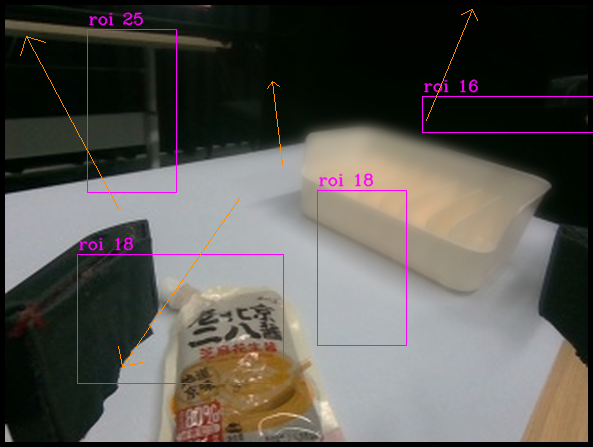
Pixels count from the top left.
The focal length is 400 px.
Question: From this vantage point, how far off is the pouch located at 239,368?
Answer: Approx. 9.1 in

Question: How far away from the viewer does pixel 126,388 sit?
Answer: Approx. 9.1 in

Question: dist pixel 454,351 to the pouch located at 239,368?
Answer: Approx. 6.3 in

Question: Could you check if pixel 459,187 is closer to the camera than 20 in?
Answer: Yes

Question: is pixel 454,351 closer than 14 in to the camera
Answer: Yes

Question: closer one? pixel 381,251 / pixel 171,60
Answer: Pixel 381,251

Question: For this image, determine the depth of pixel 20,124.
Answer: Approx. 60.4 in

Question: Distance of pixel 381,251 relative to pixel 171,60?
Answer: Approx. 90.9 in

